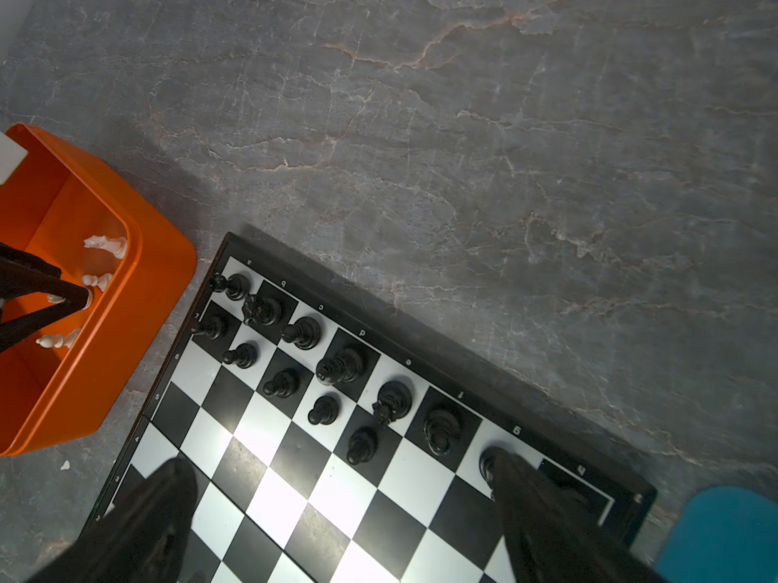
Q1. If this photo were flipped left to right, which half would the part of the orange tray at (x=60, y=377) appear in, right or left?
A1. right

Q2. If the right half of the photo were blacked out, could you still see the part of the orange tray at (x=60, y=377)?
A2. yes

